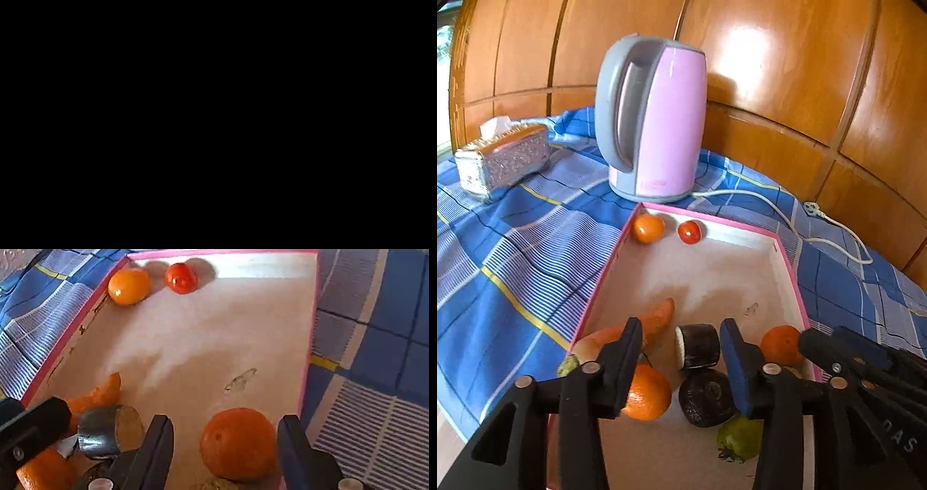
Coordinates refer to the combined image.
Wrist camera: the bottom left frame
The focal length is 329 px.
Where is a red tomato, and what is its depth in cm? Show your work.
Position in the image: (181, 278)
Endpoints: (176, 263), (186, 293)
Span in pixels = √((186 − 176)² + (293 − 263)²) = 32 px
Real span ≈ 2.8 cm
Depth = focal length × real span / span in pixels = 329 × 2.8 / 32 = 28.8 cm
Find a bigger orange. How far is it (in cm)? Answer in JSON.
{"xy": [238, 444], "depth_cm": 14.7}
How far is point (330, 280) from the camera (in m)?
0.260
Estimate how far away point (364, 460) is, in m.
0.158
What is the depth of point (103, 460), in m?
0.172
